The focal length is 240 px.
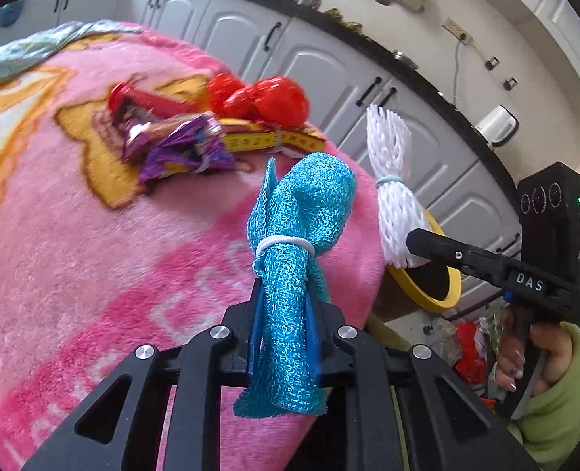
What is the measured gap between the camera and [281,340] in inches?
3.52

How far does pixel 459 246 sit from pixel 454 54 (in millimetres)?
1308

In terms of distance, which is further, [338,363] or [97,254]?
[97,254]

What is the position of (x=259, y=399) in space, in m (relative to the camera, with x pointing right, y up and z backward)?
(-0.011, -0.067, -0.083)

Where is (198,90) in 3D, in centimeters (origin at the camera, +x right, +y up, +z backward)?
(-10.9, 17.3, -24.0)

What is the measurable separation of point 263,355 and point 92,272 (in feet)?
0.349

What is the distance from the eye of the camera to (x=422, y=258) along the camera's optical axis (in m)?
0.163

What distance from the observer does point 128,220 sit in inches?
5.27

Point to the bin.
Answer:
[419, 290]

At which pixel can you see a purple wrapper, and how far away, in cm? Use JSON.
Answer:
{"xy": [177, 143], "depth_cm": 15.1}

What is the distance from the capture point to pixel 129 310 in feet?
0.352

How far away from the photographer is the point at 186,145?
15.7 cm

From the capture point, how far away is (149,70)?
0.786 ft

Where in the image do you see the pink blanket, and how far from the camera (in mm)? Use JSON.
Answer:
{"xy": [122, 254], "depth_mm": 121}

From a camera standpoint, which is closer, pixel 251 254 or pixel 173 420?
pixel 173 420

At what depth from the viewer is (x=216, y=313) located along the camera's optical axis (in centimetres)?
13.3

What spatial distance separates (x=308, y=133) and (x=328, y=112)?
0.598 metres

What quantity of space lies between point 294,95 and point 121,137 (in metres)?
0.164

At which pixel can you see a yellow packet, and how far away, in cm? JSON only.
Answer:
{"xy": [257, 140], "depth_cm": 22.2}

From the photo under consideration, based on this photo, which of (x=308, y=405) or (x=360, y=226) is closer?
(x=308, y=405)

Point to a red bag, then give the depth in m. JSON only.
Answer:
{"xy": [265, 96], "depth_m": 0.200}

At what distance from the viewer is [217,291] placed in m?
0.142
